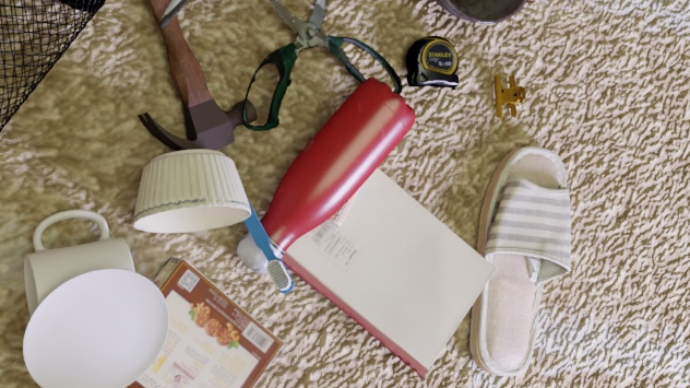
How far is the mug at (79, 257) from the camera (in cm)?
95.7
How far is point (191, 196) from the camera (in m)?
0.960
